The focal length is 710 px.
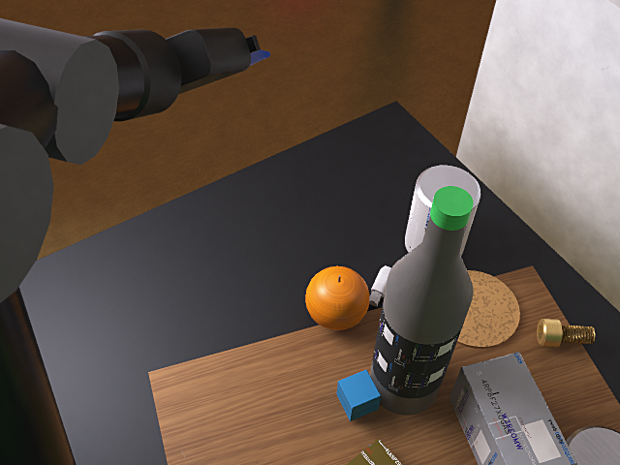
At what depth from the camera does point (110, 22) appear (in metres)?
2.46

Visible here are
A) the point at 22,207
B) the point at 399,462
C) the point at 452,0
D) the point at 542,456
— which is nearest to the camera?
the point at 22,207

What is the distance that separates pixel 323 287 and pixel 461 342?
171 mm

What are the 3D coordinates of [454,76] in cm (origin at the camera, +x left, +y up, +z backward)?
(-47.7, 51.5, -233.4)

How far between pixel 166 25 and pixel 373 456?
206.6cm

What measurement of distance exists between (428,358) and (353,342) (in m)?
0.16

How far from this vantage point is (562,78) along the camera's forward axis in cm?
99.8

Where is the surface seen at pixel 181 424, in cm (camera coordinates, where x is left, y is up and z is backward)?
(13.1, -19.7, -73.7)

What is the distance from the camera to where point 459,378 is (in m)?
0.71

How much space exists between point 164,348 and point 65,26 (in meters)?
1.96

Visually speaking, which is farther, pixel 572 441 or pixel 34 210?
pixel 572 441

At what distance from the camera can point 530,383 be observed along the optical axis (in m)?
0.69

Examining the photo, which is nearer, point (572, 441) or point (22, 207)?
point (22, 207)

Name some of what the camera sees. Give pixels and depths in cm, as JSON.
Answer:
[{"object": "bolt", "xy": [562, 333], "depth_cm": 78.5}, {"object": "block", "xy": [358, 395], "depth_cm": 72.4}, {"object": "plug", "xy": [379, 286], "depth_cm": 83.3}, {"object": "bottle", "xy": [424, 309], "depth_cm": 59.6}]

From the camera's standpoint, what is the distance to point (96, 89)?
1.262ft

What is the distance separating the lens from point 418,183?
806 millimetres

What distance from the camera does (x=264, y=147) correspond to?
2110 mm

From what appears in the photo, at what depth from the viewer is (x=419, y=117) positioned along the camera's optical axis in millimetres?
2206
